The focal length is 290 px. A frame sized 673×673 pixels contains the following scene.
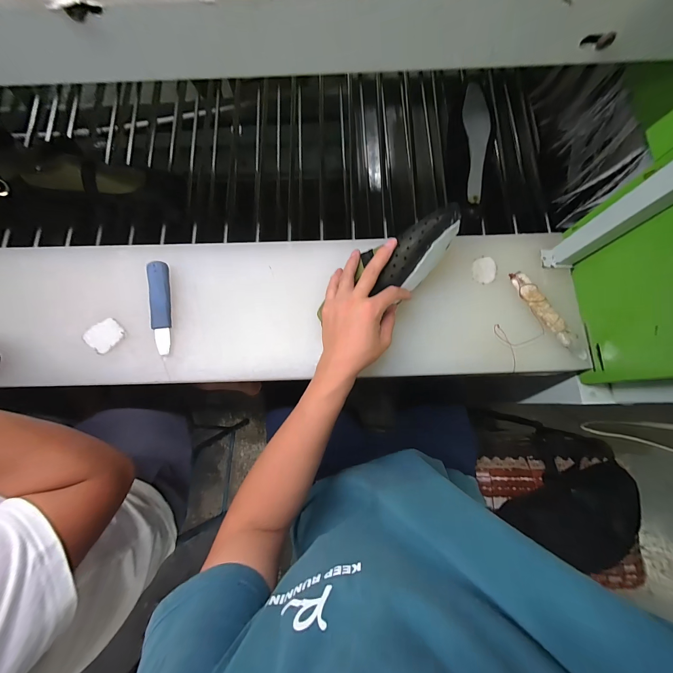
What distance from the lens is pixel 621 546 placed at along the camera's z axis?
1.749 ft

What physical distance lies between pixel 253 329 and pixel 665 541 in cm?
153.2

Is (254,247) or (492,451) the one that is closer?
(254,247)

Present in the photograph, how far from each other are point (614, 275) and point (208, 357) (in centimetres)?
62.1

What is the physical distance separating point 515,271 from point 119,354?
65.9cm

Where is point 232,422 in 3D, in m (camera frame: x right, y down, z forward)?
(-0.412, 0.341, 1.153)

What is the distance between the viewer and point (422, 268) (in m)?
0.423

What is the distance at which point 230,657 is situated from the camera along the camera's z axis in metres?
0.208

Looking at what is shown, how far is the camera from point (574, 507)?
536 mm

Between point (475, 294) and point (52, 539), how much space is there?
604mm

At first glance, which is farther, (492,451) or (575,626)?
(492,451)

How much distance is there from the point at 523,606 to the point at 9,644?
402 mm

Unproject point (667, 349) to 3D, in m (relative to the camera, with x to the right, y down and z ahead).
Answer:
(0.401, 0.016, 0.352)

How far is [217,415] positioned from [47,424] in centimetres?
103.0

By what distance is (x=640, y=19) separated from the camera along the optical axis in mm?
247

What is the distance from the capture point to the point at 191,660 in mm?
215

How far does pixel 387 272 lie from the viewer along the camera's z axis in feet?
1.356

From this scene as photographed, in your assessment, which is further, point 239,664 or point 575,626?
point 239,664

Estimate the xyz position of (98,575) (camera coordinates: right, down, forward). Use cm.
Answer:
(-33.4, 33.5, 40.8)

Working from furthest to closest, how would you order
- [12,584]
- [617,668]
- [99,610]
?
[99,610]
[12,584]
[617,668]

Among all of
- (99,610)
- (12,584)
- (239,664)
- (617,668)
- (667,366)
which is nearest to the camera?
(617,668)

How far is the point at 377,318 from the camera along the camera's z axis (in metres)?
0.379

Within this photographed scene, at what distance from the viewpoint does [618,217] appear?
14.75 inches
